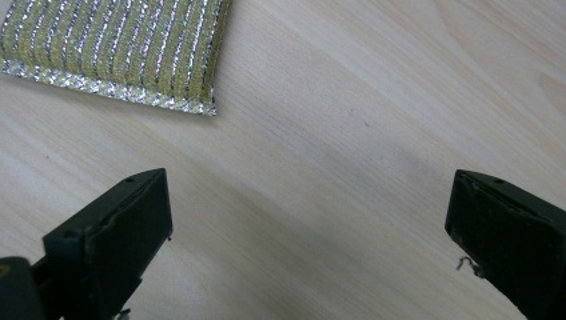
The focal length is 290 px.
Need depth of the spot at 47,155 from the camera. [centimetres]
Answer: Close to 12.8 centimetres.
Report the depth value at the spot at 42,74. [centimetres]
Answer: 13.1 centimetres, roughly.
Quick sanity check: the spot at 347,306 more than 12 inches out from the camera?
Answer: no
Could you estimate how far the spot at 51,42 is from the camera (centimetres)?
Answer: Somewhere near 12.8 centimetres.
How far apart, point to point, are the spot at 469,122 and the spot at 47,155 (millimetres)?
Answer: ~206 millimetres
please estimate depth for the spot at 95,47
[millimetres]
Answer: Estimated at 130 millimetres.
